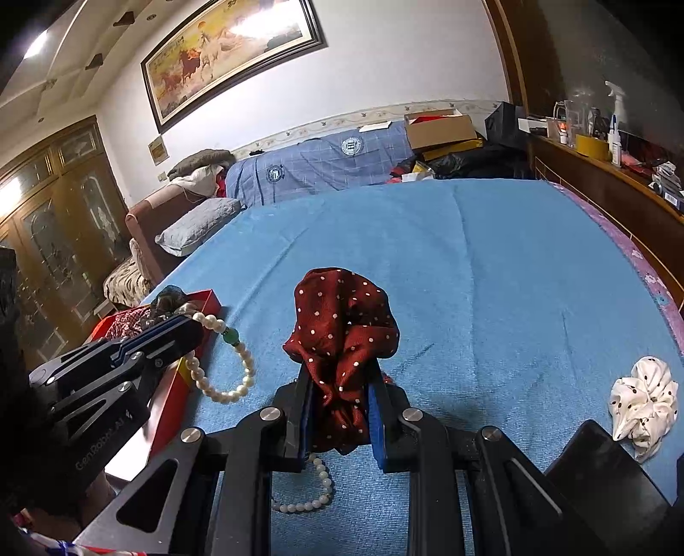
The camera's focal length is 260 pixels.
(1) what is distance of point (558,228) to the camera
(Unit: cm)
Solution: 28.7 cm from the camera.
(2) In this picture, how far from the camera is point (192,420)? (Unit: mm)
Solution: Point (192,420) sits about 201 mm away.
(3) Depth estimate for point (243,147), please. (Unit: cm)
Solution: Maybe 187.8 cm.
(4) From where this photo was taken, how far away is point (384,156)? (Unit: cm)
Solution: Maybe 136.6 cm.
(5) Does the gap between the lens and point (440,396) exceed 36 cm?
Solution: No.
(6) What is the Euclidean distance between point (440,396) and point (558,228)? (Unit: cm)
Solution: Close to 33.7 cm.
